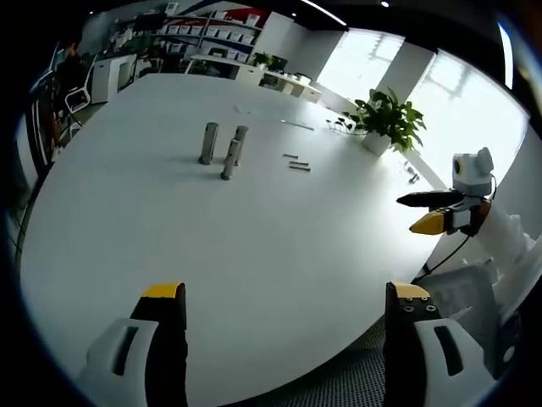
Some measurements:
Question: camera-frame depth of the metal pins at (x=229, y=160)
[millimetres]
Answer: 240 millimetres.

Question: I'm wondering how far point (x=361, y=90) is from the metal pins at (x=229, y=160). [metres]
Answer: 3.54 metres.

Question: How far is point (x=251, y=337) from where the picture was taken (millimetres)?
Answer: 131 millimetres.

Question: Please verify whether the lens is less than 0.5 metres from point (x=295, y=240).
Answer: Yes.

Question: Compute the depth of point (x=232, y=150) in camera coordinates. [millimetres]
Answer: 234 millimetres.

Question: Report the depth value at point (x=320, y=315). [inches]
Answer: 7 inches.

